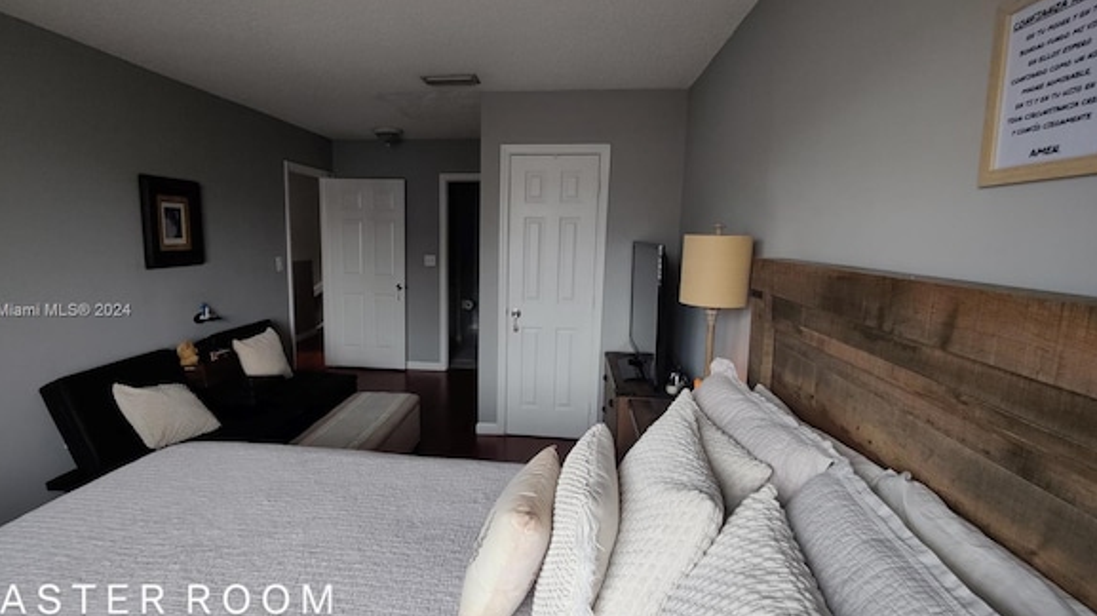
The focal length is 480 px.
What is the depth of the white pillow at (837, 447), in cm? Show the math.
Endpoints: (751, 388), (883, 477)
True span ≈ 35.6 cm
Apparent span = √((883 - 751)² + (477 - 388)²) = 159 px
Depth = focal length · true span / apparent span = 480 · 35.6 / 159 = 107.5 cm
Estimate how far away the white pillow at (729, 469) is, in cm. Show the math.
Endpoints: (697, 409), (733, 512)
True span ≈ 23.4 cm
Apparent span = √((733 - 697)² + (512 - 409)²) = 109 px
Depth = focal length · true span / apparent span = 480 · 23.4 / 109 = 103.0 cm
